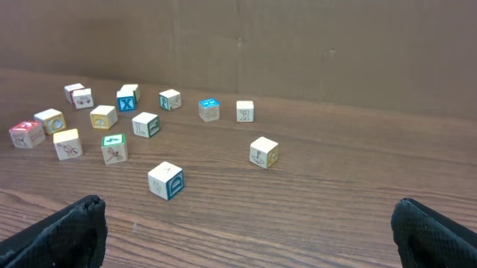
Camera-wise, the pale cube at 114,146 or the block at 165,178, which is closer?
block

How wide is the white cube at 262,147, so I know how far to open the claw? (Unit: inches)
1.5

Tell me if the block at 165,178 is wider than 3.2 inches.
no

